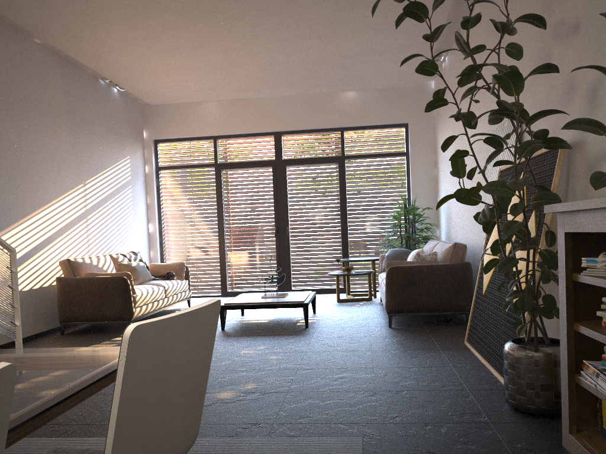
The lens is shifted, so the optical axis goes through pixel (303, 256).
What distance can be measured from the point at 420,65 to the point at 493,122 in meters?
0.71

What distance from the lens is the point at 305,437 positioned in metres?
2.77

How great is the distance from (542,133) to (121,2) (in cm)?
421

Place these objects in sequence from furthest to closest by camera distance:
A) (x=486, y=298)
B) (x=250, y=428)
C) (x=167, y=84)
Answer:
(x=167, y=84) → (x=486, y=298) → (x=250, y=428)

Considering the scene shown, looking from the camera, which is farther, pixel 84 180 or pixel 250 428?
pixel 84 180

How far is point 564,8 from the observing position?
11.0ft

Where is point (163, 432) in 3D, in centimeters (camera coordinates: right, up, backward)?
(-33, -42, -123)

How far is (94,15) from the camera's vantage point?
5.39m

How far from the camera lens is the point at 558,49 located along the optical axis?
137 inches

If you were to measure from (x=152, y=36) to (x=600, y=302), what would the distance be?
5.46m

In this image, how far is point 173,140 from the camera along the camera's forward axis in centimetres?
949

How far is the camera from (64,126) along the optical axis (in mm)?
6870

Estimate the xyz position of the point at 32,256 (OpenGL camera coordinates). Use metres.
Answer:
(-3.14, -0.01, -6.08)

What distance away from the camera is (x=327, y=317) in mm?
6684

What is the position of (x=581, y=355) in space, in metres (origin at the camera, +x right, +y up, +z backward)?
(1.32, -0.47, -2.49)

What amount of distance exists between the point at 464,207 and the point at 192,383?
5981mm

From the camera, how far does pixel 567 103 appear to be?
3.37m

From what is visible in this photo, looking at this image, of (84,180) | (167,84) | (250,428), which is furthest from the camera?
(167,84)

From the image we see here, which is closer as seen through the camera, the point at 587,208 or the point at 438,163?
the point at 587,208

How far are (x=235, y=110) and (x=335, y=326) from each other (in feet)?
16.1

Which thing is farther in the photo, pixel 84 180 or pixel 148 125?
pixel 148 125

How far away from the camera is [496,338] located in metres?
3.93

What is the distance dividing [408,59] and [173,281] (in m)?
5.19
